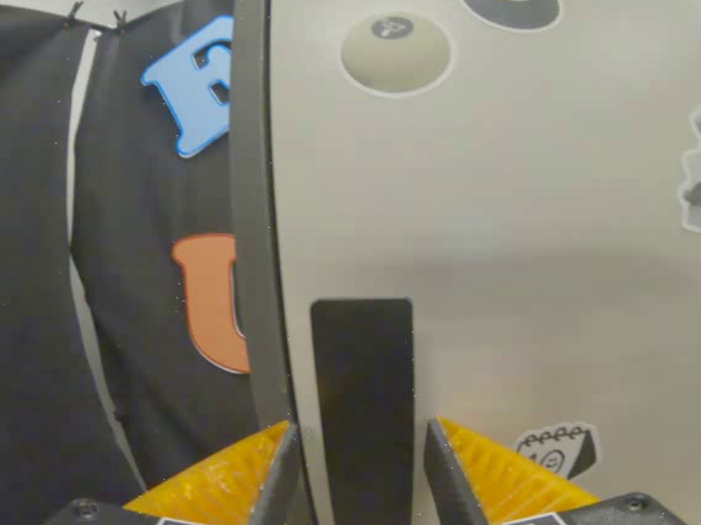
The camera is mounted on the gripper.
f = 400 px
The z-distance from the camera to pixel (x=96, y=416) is 31.1 inches.
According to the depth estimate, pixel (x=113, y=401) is 32.6 inches from the camera.
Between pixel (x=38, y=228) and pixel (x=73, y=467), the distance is 27.6 inches.
